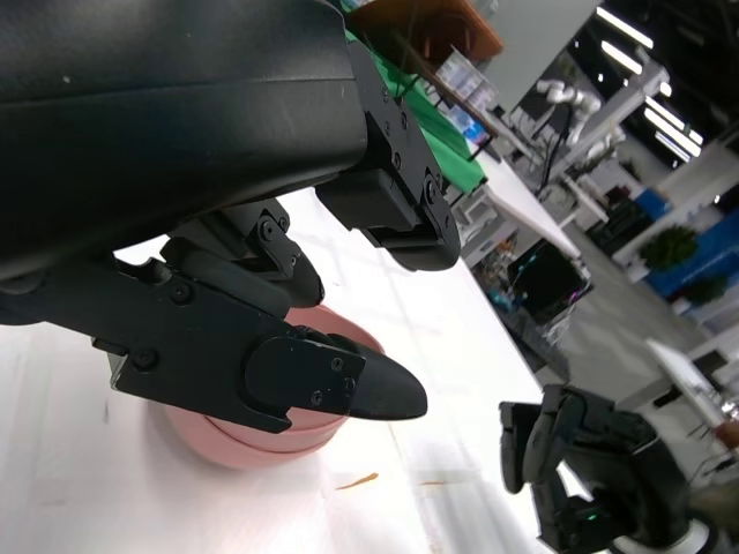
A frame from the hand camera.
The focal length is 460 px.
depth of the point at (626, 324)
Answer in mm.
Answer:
~4194mm.
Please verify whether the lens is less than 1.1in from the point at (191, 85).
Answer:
Nope.
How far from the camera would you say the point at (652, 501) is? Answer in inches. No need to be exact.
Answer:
~12in.
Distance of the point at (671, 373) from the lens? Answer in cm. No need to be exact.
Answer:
~177cm.
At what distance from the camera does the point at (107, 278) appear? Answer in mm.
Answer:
~78mm.
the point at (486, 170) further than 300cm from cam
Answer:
Nope.
